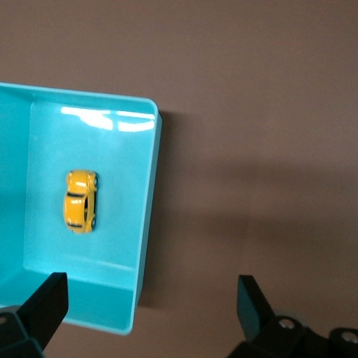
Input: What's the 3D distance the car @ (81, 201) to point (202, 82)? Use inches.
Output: 10.4
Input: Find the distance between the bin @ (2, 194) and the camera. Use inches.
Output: 17.2
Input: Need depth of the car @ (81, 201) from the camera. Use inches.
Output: 17.7
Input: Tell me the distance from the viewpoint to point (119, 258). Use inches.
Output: 19.3
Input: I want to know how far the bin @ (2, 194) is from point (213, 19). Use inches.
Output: 16.4
